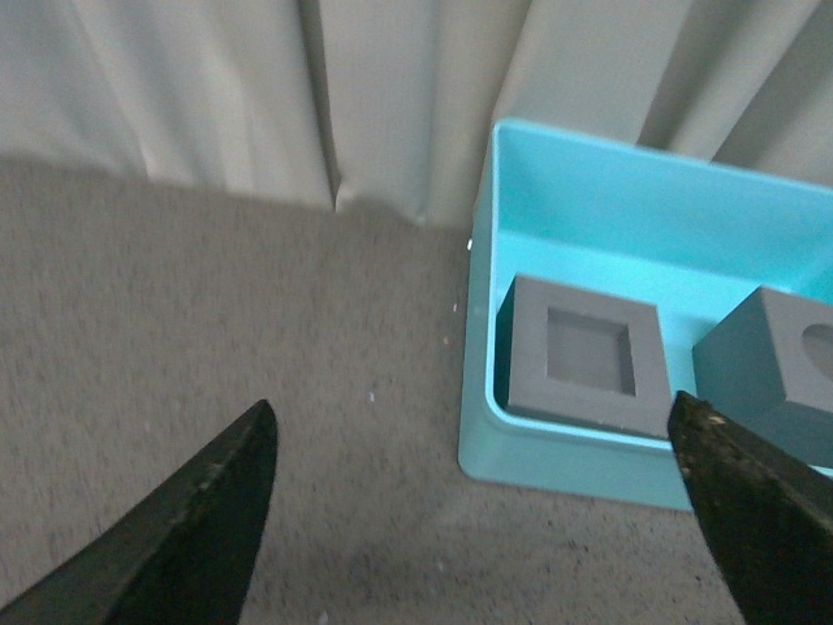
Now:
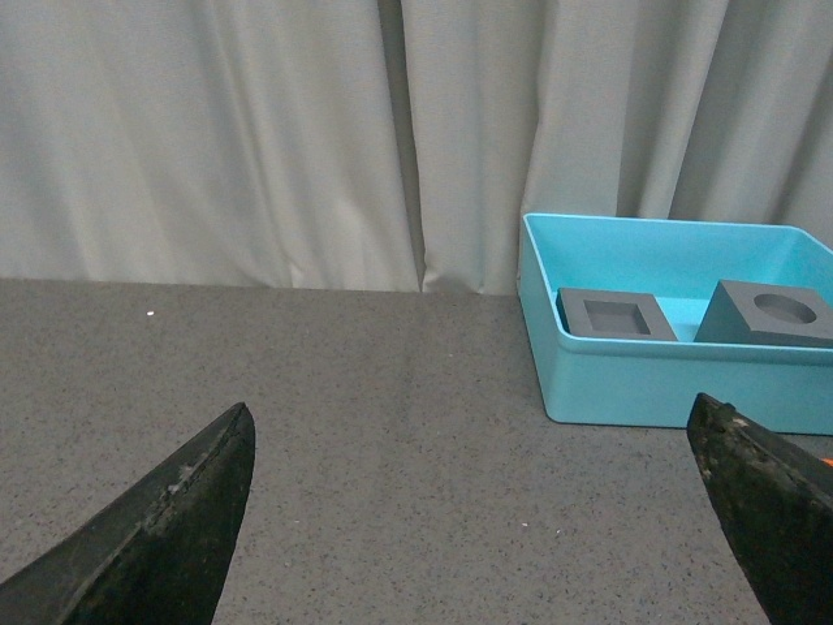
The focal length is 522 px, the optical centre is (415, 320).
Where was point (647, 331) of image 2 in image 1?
[630, 384]
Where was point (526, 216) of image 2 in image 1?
[498, 127]
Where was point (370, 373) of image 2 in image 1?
[219, 351]
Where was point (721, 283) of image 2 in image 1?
[762, 293]
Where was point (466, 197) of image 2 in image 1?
[404, 83]
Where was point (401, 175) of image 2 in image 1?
[300, 26]
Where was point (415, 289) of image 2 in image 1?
[326, 205]
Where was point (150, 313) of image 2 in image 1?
out of view
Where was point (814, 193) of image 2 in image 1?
out of view
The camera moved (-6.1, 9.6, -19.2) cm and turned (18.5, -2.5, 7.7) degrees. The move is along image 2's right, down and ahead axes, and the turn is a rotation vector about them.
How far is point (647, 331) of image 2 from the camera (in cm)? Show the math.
In image 1: (630, 384)
Lens distortion: small
With the camera's turn undone = (630, 384) rotated by (-18.5, 2.5, -7.7) degrees = (698, 536)
Shift in y = 536 - 331 = 205 px
Pixels from centre = 536 - 320 = 216 px
Depth = (focal length * move down - pixels from centre * move ahead) / shift = (522 * 9.6 - 216 * (-19.2)) / 205 = (5011.2 - (-4147.2)) / 205 = 9158.4 / 205 = 44.7 cm
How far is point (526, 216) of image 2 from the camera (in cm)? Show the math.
In image 1: (498, 127)
Lens distortion: small
With the camera's turn undone = (498, 127) rotated by (-18.5, 2.5, -7.7) degrees = (501, 292)
Shift in y = 292 - 216 = 76 px
Pixels from centre = 292 - 320 = -28 px
Depth = (focal length * move down - pixels from centre * move ahead) / shift = (522 * 9.6 - (-28) * (-19.2)) / 76 = (5011.2 - 537.6) / 76 = 4473.6 / 76 = 58.9 cm
